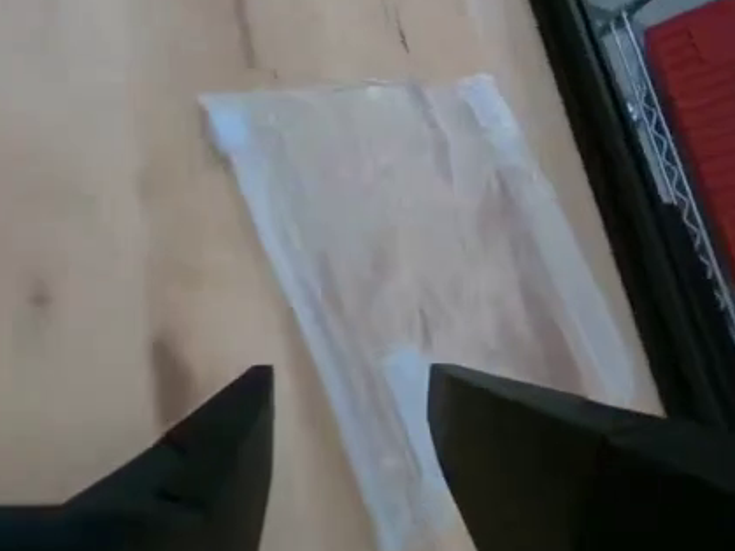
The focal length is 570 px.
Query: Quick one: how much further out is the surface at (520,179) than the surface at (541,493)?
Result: Subtracting the depth of the surface at (541,493) from that of the surface at (520,179) gives 200 mm.
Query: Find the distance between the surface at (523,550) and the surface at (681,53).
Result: The vector from the surface at (523,550) to the surface at (681,53) has a length of 1282 mm.
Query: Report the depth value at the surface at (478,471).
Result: The estimated depth of the surface at (478,471) from the camera is 90 mm.
